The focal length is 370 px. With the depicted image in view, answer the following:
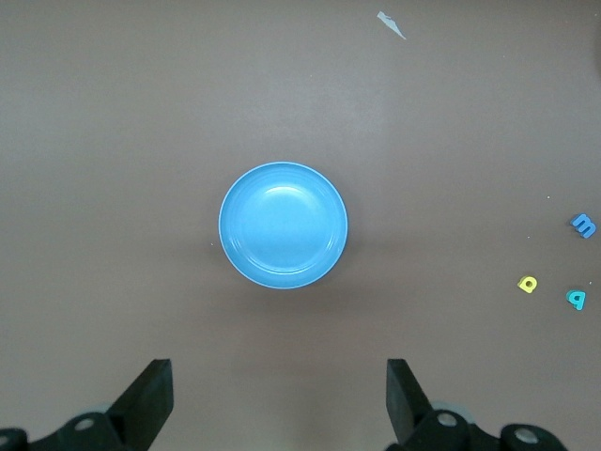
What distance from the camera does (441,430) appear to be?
100 millimetres

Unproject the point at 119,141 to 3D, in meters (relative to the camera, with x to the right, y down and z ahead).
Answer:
(-0.285, -0.137, 0.562)

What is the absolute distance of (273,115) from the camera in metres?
0.552

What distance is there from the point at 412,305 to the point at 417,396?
508 mm

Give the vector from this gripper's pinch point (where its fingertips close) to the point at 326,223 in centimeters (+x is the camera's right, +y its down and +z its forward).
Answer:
(4.6, -7.2, 40.6)

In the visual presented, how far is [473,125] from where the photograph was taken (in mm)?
551

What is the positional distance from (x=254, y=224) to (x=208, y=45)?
27.4cm

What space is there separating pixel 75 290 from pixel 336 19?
0.598 meters

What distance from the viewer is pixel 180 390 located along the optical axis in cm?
63.2

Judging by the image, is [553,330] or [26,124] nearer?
[26,124]

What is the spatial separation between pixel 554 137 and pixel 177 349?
696 millimetres

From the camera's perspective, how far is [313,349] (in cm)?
61.5

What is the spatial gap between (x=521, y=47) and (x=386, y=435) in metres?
0.667

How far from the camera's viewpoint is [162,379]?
14.0 cm

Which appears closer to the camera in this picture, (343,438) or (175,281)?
(175,281)

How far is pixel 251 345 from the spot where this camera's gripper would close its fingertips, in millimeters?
477

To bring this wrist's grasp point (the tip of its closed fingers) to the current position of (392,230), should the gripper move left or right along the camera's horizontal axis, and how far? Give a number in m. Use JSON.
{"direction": "right", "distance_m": 0.151}

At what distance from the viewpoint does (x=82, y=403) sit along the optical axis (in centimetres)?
63.7

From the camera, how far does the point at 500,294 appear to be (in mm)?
595

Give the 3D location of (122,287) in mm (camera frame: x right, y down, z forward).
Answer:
(-300, 97, 601)

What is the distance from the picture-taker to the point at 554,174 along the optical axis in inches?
22.13

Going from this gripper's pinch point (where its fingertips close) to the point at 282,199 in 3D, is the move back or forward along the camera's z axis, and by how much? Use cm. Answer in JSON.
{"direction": "forward", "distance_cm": 40.4}

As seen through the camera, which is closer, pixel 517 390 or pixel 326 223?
pixel 326 223

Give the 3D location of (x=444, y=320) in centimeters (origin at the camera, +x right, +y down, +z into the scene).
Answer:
(23.5, 15.2, 60.4)

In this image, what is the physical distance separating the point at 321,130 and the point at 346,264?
21.5 centimetres
